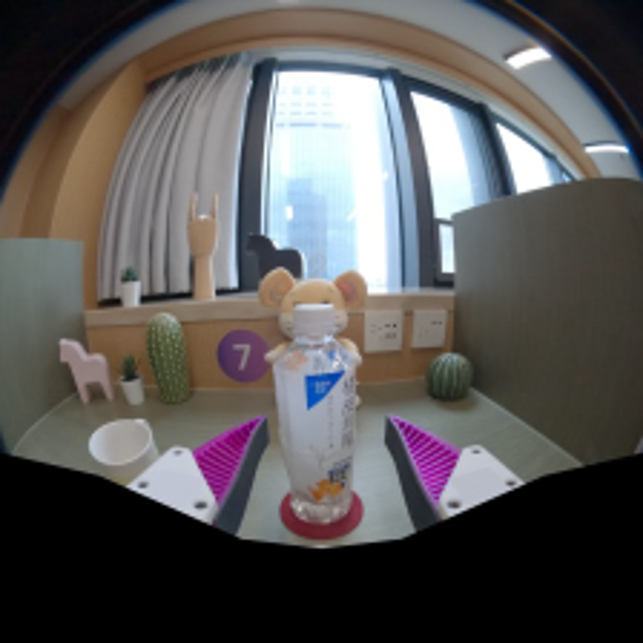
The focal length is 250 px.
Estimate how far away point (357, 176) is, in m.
1.098
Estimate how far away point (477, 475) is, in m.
0.070
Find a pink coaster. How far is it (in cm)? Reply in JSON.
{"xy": [345, 526], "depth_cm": 18.4}
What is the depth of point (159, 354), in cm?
40.8
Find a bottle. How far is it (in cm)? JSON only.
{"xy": [317, 377], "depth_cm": 15.8}
